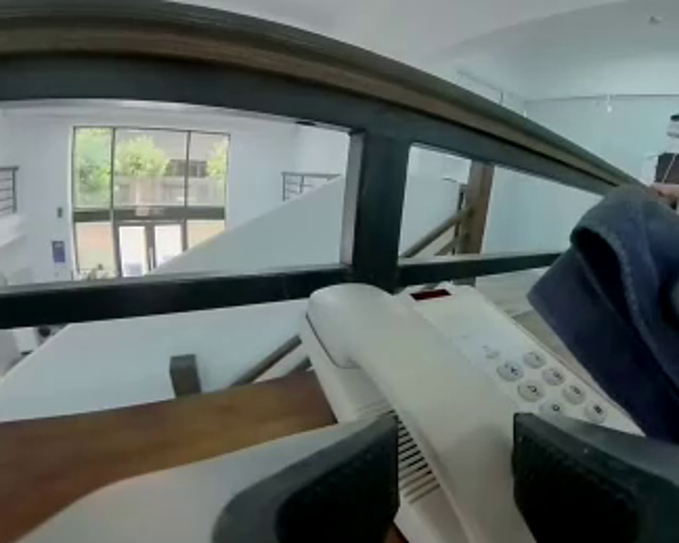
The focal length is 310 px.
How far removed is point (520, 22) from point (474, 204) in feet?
5.393

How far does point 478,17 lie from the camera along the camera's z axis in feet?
7.607

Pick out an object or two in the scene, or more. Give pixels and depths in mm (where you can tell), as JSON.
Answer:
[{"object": "railing", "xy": [374, 204], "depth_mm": 360}, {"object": "white telephone", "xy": [453, 424]}]

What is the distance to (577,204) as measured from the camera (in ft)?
11.767

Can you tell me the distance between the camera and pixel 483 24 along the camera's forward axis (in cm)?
227.5

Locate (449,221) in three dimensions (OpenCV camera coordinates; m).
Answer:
(0.929, -0.445, 2.617)

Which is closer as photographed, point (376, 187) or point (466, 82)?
point (376, 187)

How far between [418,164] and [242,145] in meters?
6.778

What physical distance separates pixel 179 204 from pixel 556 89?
9.536 m

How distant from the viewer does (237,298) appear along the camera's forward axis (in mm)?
342

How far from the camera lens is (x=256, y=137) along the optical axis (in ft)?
29.671

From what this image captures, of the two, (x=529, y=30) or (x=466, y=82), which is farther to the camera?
(x=466, y=82)

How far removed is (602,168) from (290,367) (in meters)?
2.198

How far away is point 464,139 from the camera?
358 mm

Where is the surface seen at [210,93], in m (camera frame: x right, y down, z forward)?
(-0.111, -0.139, 0.248)

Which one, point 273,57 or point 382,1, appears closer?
point 273,57

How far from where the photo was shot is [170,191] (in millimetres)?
8989

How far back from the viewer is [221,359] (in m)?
2.279
